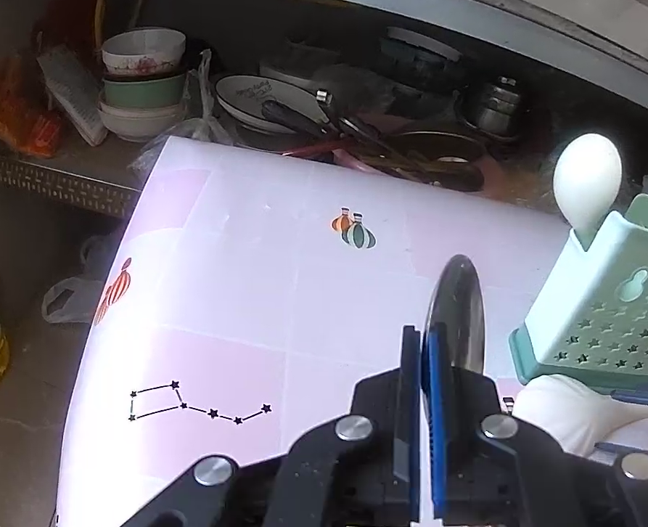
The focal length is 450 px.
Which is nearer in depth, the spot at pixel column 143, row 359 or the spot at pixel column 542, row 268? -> The spot at pixel column 143, row 359.
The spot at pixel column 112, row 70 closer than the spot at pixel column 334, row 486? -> No.
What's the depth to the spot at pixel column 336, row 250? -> Around 36.7 cm.
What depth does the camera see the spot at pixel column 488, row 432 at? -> Around 7.6 cm.
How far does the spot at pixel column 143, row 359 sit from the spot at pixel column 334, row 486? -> Around 21.0 cm.
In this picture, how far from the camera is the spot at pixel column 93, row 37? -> Around 72.1 cm.
